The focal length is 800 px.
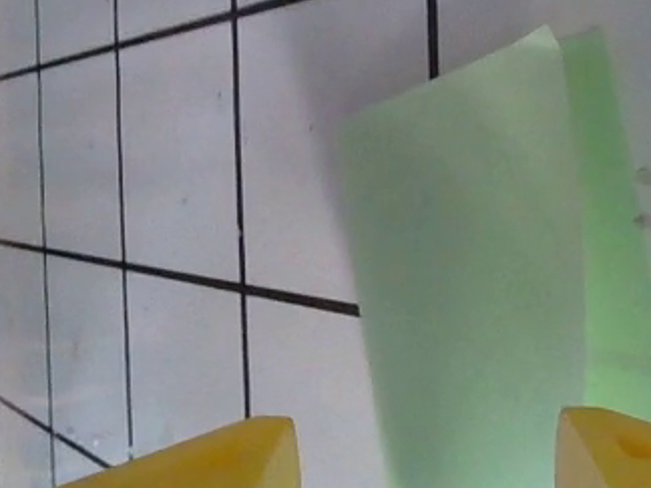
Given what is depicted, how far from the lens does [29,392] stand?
1.613ft

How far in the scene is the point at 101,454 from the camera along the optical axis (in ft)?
1.356

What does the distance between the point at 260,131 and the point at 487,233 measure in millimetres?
107

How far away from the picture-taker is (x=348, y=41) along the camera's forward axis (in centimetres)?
23.9

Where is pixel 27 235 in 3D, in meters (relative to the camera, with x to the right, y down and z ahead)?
(-0.169, -0.006, 0.474)

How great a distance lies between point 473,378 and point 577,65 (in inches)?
3.43

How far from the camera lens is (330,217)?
254mm

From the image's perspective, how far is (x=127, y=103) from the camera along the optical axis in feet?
1.181

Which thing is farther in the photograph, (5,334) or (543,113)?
(5,334)

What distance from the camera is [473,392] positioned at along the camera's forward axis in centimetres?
21.3

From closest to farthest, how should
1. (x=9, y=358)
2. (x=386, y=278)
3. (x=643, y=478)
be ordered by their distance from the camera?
(x=643, y=478) → (x=386, y=278) → (x=9, y=358)

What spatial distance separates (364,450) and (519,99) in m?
0.122

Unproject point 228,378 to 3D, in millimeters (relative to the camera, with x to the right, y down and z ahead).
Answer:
(-36, 50, 312)

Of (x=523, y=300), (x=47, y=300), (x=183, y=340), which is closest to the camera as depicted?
(x=523, y=300)

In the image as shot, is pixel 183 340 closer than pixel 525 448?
No

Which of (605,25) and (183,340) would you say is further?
(183,340)

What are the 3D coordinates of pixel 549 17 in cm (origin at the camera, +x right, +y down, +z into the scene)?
(5.3, -5.4, 18.1)

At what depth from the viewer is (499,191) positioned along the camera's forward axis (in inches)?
7.83

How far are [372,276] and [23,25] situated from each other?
12.41 inches

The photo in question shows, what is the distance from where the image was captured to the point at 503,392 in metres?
0.205

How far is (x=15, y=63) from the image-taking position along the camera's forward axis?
0.473 meters

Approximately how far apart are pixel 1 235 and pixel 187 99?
0.814ft

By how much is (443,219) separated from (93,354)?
0.251 m
